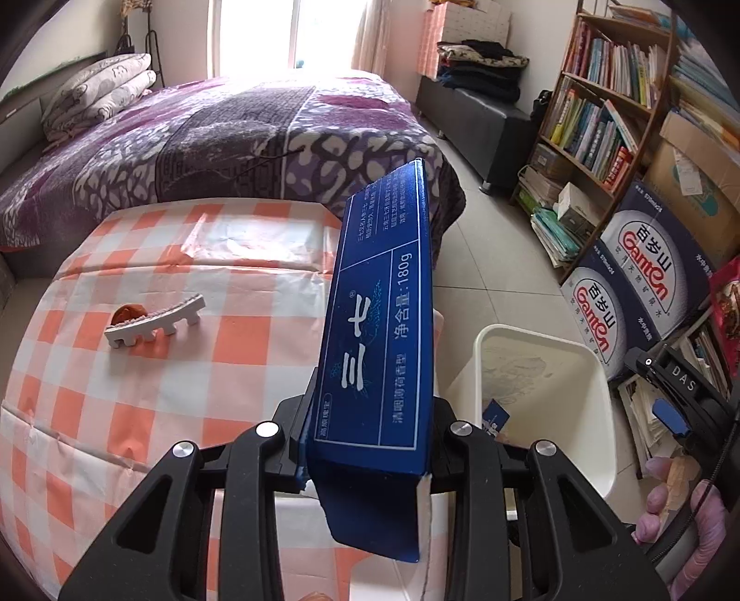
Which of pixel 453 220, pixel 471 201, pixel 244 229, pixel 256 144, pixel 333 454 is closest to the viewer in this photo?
pixel 333 454

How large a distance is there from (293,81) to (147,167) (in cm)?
78.1

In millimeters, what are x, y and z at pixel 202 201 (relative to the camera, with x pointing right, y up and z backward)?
(-273, 178, -402)

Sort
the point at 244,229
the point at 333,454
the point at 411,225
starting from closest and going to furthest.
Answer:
1. the point at 333,454
2. the point at 411,225
3. the point at 244,229

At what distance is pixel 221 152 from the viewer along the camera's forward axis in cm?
39.1

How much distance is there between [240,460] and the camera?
0.204ft

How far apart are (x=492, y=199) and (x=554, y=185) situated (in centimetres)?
31.1

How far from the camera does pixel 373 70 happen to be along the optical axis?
162.0cm

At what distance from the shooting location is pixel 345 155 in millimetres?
420

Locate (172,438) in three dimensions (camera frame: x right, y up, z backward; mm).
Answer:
(-171, -118, -192)

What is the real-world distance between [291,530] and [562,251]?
95.5cm

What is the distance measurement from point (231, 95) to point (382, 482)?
3.330 ft

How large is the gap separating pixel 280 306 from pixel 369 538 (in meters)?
0.25

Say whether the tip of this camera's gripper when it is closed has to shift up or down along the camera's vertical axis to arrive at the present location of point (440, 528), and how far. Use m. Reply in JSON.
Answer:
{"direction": "down", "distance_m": 0.150}

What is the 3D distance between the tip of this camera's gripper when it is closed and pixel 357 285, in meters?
0.05

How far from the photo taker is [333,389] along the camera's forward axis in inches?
3.46

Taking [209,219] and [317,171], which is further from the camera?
[317,171]

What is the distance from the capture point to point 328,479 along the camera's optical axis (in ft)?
0.25

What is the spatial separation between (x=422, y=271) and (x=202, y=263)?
0.31 m

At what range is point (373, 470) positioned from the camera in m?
0.07

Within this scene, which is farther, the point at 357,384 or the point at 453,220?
the point at 453,220

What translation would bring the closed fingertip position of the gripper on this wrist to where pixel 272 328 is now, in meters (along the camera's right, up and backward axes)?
(-0.093, 0.013, -0.148)

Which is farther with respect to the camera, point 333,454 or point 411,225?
point 411,225

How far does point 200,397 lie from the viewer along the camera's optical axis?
222 millimetres

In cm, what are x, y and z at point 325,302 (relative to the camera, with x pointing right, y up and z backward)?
(-4.2, 0.5, -30.7)

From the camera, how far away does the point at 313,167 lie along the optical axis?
0.42 m

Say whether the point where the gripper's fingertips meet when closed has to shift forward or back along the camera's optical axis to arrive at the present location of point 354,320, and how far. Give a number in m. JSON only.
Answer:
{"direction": "back", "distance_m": 0.035}
